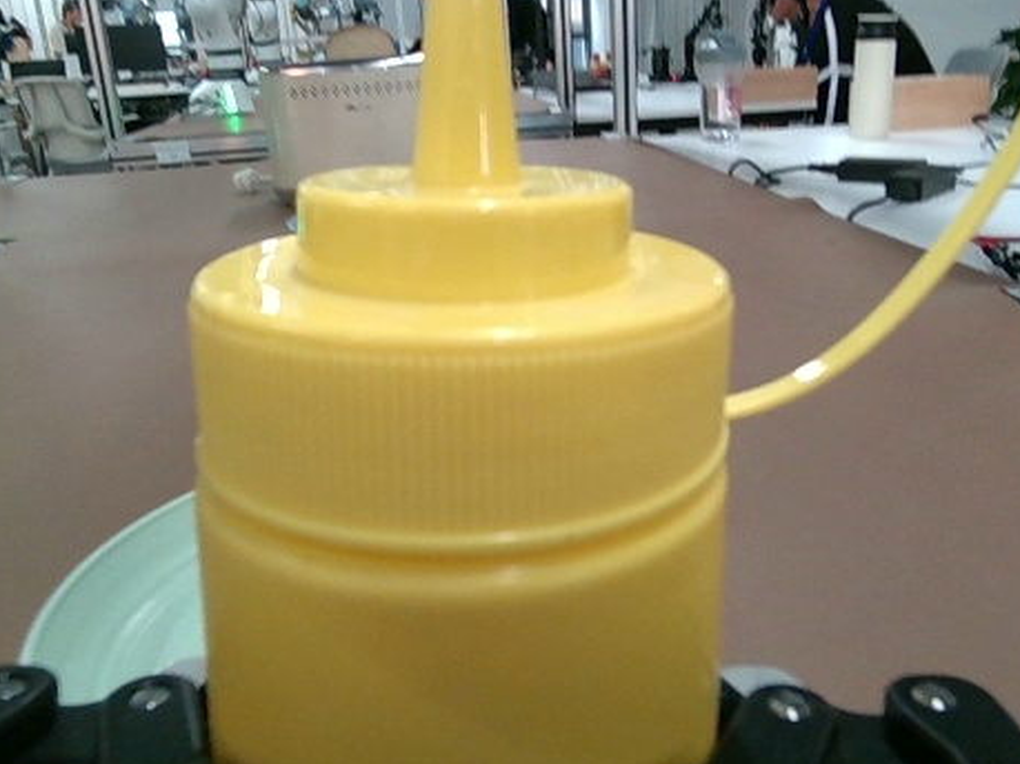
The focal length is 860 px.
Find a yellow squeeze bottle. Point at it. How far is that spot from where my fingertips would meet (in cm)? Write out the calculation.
Where the fingertips would meet: pixel (495, 611), depth ≈ 16.4 cm
Yellow squeeze bottle: pixel (461, 383), depth ≈ 7.1 cm
Ahead = object depth - fingertip depth = 7.1 - 16.4 = -9.3 cm
Right of the fingertips ≈ 0.3 cm
Down from the fingertips ≈ -5.3 cm
Distance = √(ahead² + right² + down²) = √((-9.3)² + 0.3² + (-5.3)²) = 10.7 cm
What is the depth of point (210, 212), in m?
1.117
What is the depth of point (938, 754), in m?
0.092
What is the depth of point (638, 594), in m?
0.081
